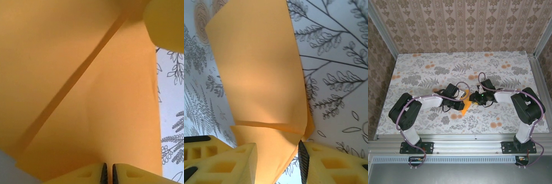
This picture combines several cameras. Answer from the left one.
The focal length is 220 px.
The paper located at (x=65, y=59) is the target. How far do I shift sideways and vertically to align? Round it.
Move 2 cm to the left and 4 cm up.

